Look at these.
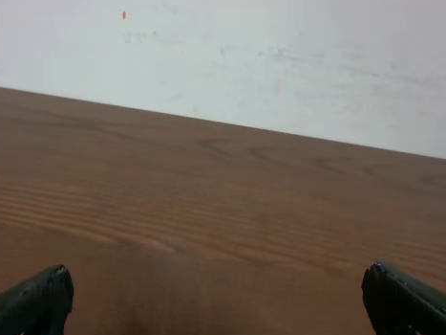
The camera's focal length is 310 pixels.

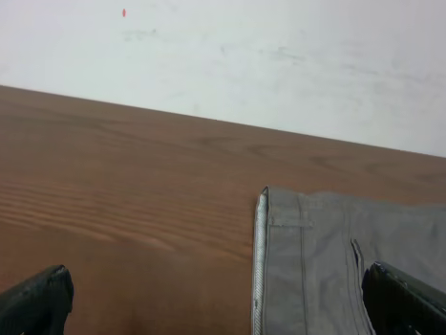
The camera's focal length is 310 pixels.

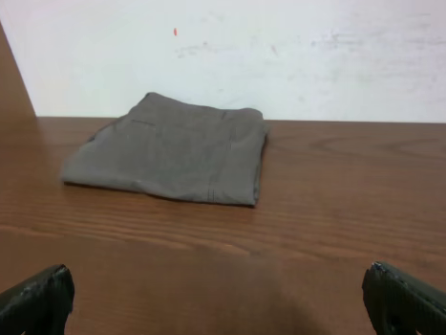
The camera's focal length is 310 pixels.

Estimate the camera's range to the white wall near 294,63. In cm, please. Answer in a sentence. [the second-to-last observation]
The camera is separated from the white wall near 294,63 by 55.6 cm.

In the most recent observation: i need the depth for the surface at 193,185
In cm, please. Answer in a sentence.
The distance from the camera to the surface at 193,185 is 40.1 cm.

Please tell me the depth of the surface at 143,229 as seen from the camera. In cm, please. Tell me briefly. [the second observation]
The surface at 143,229 is at a depth of 33.7 cm.

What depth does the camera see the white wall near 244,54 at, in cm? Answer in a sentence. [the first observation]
From the lens, the white wall near 244,54 is about 55.1 cm away.

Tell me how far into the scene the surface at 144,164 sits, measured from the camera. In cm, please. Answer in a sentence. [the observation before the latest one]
From where the picture was taken, the surface at 144,164 is about 44.4 cm away.

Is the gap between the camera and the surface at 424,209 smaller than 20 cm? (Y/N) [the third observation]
N

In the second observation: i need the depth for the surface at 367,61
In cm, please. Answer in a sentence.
The surface at 367,61 appears at a camera distance of 54.9 cm.

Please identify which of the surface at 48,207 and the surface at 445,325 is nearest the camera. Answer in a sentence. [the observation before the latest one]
In the comparison between the surface at 48,207 and the surface at 445,325, the closer to the camera is the surface at 445,325.

